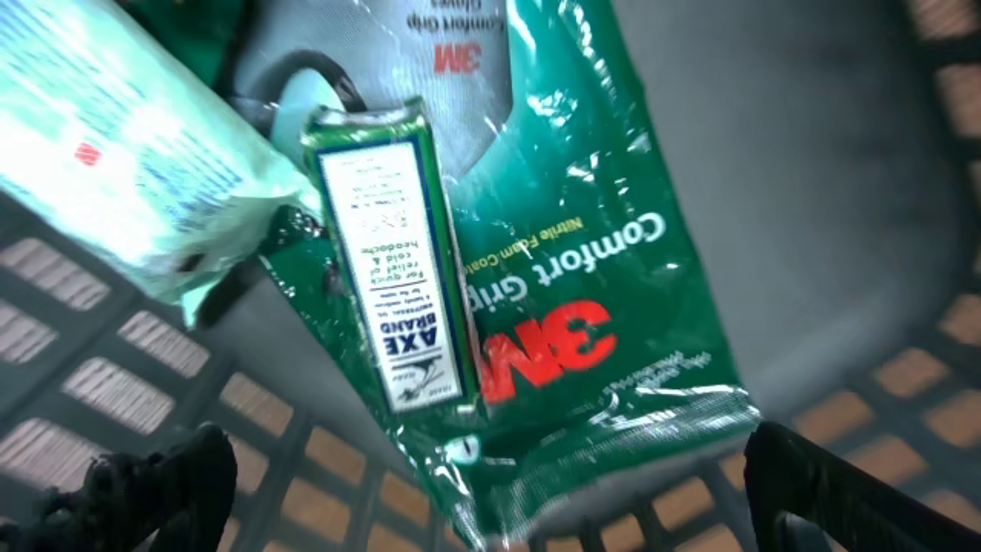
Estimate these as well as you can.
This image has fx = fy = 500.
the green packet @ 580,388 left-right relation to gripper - Right
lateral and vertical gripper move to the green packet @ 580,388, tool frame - 3.4cm to the right / 5.0cm down
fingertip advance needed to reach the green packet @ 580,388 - 8.2cm
